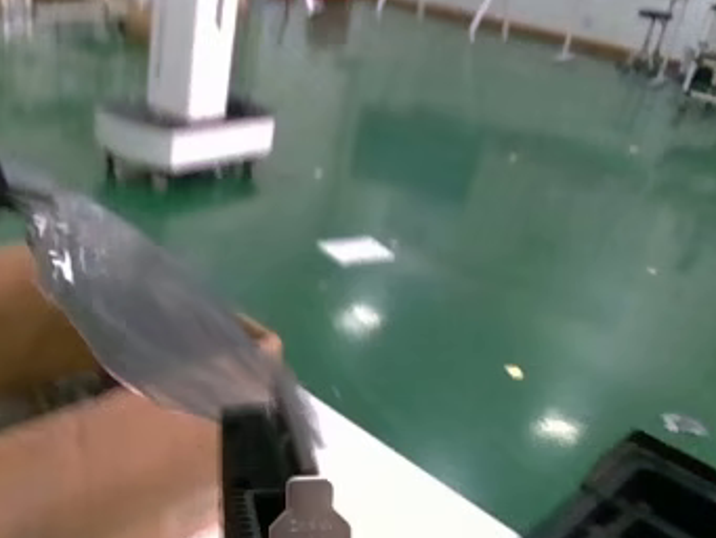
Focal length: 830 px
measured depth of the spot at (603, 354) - 268.8cm.
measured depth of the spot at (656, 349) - 276.4cm.
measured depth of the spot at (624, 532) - 53.4cm.
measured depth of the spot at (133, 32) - 567.1cm.
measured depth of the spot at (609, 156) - 477.1cm.
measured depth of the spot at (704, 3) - 615.9cm.
